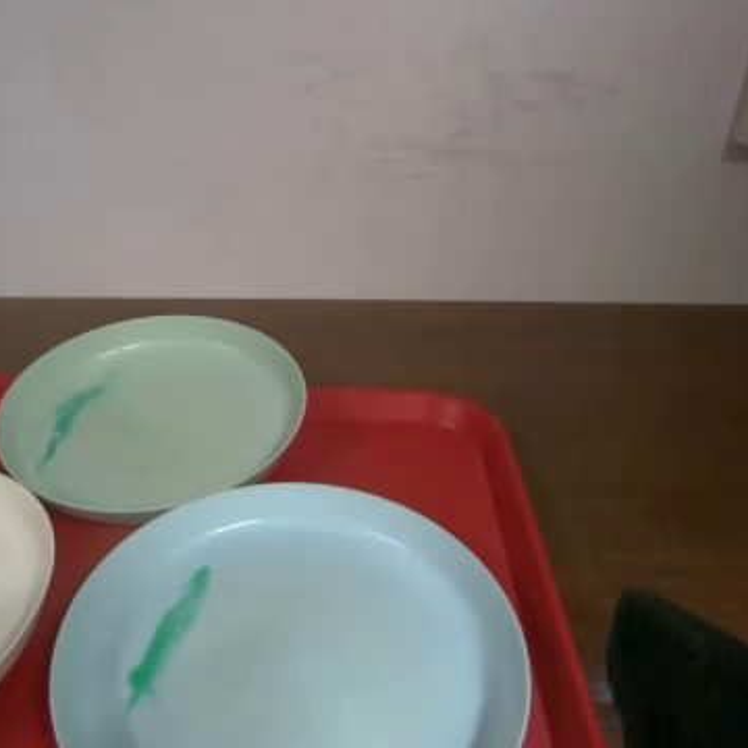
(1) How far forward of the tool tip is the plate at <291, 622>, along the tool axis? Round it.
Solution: About 0.15 m, forward only.
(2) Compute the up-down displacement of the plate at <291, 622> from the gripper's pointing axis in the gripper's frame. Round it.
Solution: You need 0.15 m down.
